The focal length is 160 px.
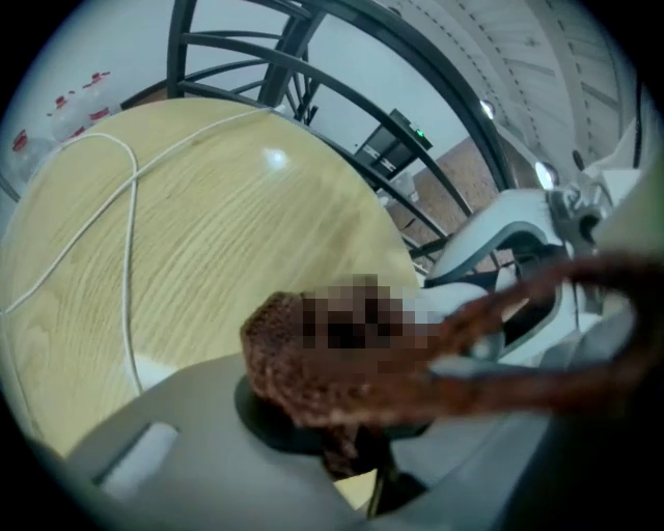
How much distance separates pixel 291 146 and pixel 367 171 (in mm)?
405

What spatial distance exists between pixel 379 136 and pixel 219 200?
13.803ft

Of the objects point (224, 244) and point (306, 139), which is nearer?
point (224, 244)

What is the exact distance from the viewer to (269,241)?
0.400 ft

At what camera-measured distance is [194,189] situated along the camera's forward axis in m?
0.098

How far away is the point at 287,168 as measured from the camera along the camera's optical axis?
0.501ft

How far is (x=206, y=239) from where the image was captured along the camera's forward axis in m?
0.097

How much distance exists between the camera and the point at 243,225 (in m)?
0.114

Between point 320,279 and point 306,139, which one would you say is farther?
point 306,139

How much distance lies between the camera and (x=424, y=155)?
0.385 metres

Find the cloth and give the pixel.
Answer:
(311, 363)

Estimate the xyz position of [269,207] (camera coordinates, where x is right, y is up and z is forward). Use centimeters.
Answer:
(-5.7, 4.7, 13.0)

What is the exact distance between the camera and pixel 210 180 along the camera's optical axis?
0.107 meters

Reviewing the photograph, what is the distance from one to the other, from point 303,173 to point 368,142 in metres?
4.067

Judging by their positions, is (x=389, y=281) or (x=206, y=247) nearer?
(x=206, y=247)

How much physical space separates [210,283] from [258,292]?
0.115ft

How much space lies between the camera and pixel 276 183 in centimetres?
14.0

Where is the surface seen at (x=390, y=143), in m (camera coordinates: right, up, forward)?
(1.378, 2.802, 3.122)
